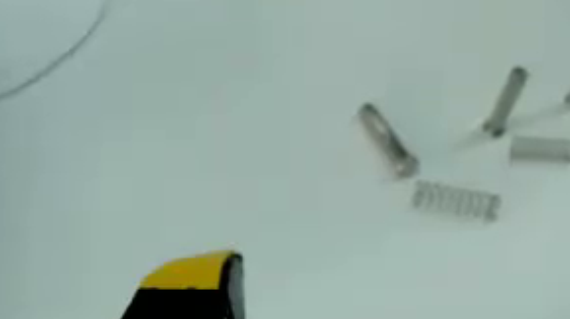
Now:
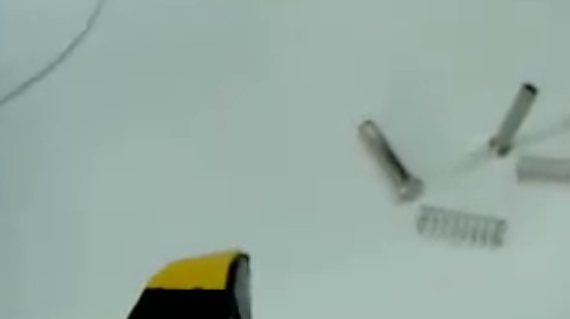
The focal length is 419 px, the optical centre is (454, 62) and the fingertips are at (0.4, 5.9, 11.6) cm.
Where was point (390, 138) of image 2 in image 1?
[388, 119]
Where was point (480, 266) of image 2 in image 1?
[473, 244]
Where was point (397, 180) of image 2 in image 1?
[394, 157]
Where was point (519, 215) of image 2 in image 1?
[513, 193]
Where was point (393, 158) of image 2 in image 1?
[390, 137]
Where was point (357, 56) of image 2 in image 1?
[356, 46]
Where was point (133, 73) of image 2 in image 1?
[140, 65]
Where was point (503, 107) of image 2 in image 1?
[496, 91]
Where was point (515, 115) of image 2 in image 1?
[507, 98]
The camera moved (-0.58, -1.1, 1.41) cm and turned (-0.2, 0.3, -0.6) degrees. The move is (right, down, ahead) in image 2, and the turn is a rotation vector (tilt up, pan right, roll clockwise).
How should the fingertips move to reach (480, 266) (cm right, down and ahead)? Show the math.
Match in image 1: (473, 244)
Lens distortion: too large to triangulate
Depth ≈ 21.4 cm
Right of the camera ≈ 1.4 cm
Down from the camera ≈ 11.4 cm
From the fingertips = (right, down, depth) − fingertips = (1.4, 11.4, 21.4) − (0.4, 5.9, 11.6) = (1.0, 5.5, 9.8) cm
Would closing now pinch that exact spot? no
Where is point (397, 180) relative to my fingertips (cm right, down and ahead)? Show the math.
Match in image 1: (394, 157)
Lens distortion: small
Corrected for the turn = (394, 157) rotated by (0.2, -0.3, 0.6) degrees = (391, 155)
Shift in y = 155 − 180 = -25 px
Pixels from centre = 155 − 62 = 93 px
Depth = (focal length × move down − pixels from centre × move ahead) / shift = (419 × (-1.1) − 93 × 1.41) / (-25) = (-460.9 − 131.13) / (-25) = -592.03 / (-25) = 23.7 cm
Right of the camera ≈ -3.4 cm
Down from the camera ≈ 6.9 cm
From the fingertips = (right, down, depth) − fingertips = (-3.4, 6.9, 23.7) − (0.4, 5.9, 11.6) = (-3.8, 1.0, 12.1) cm
Would closing now pinch that exact spot? no
